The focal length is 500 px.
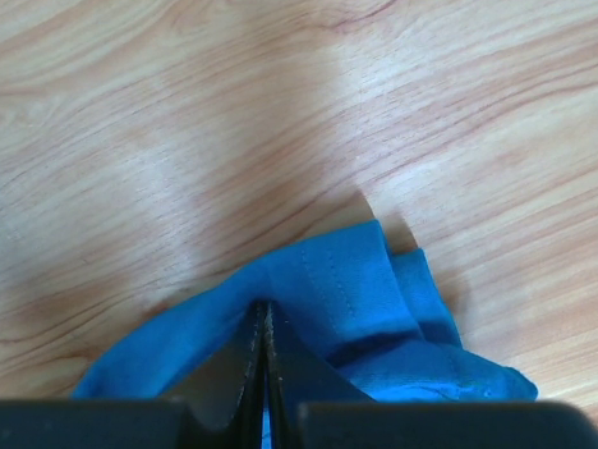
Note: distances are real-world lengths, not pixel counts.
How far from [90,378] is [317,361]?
0.288 ft

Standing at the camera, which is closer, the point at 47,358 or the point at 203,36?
the point at 203,36

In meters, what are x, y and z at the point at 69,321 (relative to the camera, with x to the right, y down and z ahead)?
(-0.071, 0.030, 0.147)

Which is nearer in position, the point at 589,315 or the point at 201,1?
the point at 201,1

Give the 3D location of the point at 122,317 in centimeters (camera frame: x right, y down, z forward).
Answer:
(-5.4, 2.9, 14.8)

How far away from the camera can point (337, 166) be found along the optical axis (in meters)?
0.132

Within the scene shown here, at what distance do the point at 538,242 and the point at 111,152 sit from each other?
0.395 feet

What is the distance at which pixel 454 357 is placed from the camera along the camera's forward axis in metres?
0.134

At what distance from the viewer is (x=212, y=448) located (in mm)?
44

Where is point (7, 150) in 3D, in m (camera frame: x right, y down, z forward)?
(-0.076, -0.019, 0.124)

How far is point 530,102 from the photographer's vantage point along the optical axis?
0.128m

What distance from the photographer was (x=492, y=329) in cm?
15.7

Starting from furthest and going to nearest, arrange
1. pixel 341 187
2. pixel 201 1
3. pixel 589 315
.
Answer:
pixel 589 315, pixel 341 187, pixel 201 1

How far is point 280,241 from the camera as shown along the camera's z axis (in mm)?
140

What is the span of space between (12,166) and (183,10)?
0.061m

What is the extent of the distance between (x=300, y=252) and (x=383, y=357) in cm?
3.6

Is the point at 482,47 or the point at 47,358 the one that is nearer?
the point at 482,47

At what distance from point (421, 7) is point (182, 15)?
0.055m

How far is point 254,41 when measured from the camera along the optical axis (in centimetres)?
11.7

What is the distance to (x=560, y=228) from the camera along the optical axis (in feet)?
0.469

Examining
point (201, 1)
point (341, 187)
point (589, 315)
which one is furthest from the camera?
point (589, 315)

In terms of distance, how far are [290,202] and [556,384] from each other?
11.2 centimetres

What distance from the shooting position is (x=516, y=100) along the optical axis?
12.7 cm
